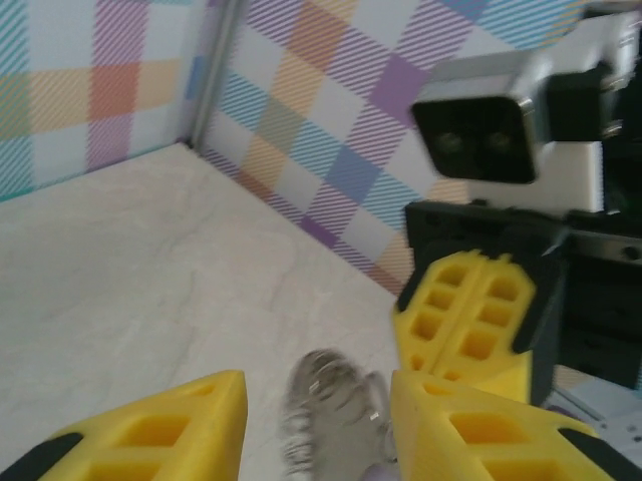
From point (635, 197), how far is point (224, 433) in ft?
0.74

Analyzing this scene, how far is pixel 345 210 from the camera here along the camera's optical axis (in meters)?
0.79

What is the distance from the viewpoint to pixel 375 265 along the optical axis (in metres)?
0.81

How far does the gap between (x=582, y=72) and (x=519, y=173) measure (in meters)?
0.04

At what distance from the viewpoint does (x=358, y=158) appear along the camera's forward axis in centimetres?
73.1

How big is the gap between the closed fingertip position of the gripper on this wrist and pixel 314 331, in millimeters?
511

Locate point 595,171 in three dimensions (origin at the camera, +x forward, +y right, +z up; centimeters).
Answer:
(14.7, 10.5, 2.6)

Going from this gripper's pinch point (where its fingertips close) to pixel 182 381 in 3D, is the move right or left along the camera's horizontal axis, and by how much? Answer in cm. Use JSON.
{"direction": "left", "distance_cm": 15.5}

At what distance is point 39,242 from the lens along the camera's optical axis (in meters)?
0.50

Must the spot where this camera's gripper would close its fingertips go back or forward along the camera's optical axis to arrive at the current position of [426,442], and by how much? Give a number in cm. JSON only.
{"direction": "back", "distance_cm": 2.5}

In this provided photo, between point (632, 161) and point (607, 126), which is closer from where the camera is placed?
point (607, 126)

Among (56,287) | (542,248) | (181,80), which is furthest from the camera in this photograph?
(181,80)

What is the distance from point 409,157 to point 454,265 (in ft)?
1.86

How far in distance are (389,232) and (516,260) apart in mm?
627

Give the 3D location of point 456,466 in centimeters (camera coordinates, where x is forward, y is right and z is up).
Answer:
(5.6, 2.0, -3.2)

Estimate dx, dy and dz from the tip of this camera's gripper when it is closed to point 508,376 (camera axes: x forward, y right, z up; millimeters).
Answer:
(29, 59, -7)

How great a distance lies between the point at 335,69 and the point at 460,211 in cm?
57.8

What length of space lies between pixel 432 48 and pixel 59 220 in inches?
23.69

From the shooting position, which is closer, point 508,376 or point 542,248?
point 508,376

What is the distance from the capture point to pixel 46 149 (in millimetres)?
560

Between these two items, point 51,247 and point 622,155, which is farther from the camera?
point 51,247

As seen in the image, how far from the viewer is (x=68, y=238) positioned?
52.6 cm

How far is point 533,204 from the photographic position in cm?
16.9

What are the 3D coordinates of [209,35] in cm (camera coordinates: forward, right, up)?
(71.1, -19.3, 37.5)

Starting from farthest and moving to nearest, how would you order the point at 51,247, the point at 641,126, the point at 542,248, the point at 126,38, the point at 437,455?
the point at 126,38 > the point at 51,247 > the point at 641,126 > the point at 542,248 > the point at 437,455

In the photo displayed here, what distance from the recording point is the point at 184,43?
67.3 centimetres

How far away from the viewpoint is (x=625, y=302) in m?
0.15
